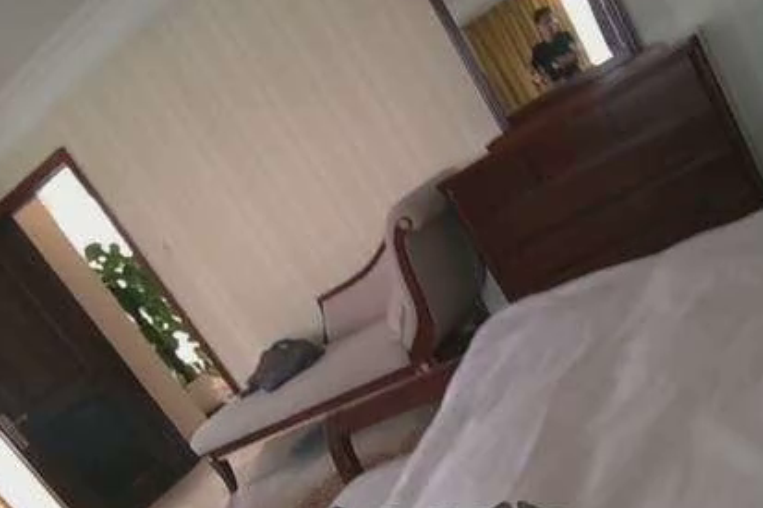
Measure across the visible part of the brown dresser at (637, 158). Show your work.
Actual size ≈ 110.7 cm
Edges: (471, 231), (732, 117)
Size in pixels = √((732 − 471)² + (231 − 117)²) = 285 px
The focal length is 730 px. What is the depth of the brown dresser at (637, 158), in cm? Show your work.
Depth = focal length × actual size / size in pixels = 730 × 110.7 / 285 = 283.5 cm
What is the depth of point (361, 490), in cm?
169.5
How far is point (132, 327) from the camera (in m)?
4.998
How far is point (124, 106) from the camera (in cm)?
386.6
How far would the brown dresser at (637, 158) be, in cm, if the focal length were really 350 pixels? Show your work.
Depth = focal length × actual size / size in pixels = 350 × 110.7 / 285 = 135.9 cm
